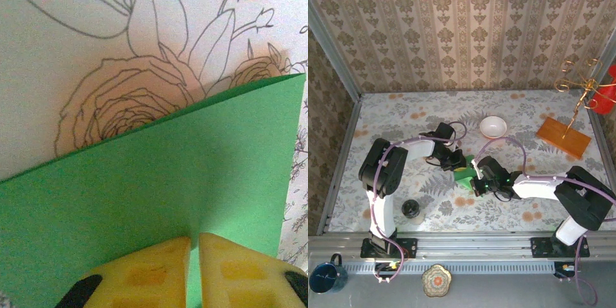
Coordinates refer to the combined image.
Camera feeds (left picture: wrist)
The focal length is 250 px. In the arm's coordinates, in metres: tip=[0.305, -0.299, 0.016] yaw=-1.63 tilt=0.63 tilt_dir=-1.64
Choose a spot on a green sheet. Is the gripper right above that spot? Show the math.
Green sheet: at (174, 180)
Going straight down, the gripper lands at: (191, 244)
Error right in the image ≈ -0.009 m
Error up in the image ≈ 0.034 m
Image right, in the arm's axes = (cos(yaw), sin(yaw)) = (cos(-1.63), sin(-1.63)) = (-0.059, -0.998)
Image up, in the arm's axes = (-sin(yaw), cos(yaw)) = (0.998, -0.059)
Move = error right · image right + error up · image up = -0.009 · (-0.059, -0.998) + 0.034 · (0.998, -0.059) = (0.034, 0.007) m
Target = tip + move = (0.305, -0.299) + (0.034, 0.007) = (0.339, -0.292) m
Distance to move = √(0.034² + 0.007²) = 0.035 m
Lined up (within 0.02 m)? 0.035 ≥ 0.02, so no
